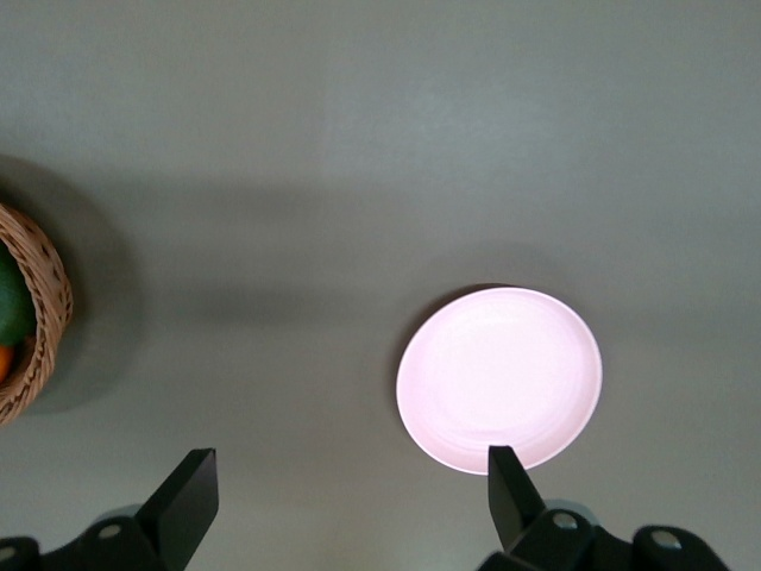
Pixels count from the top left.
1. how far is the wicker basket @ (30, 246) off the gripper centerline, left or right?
10.1 inches left, roughly.
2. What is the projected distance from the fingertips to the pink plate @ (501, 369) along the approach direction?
That'd be 11.3 inches.
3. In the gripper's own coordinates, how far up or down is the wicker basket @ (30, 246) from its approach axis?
Nudge it 2.7 inches up.
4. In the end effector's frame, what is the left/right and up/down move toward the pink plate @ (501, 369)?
It's 5.1 inches right and 2.2 inches down.
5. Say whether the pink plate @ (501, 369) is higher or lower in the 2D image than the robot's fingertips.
The pink plate @ (501, 369) is higher in the 2D image.
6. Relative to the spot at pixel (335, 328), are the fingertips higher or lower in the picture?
In the picture, the fingertips appear lower than the spot at pixel (335, 328).
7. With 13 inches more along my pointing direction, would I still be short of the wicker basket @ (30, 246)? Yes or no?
No.
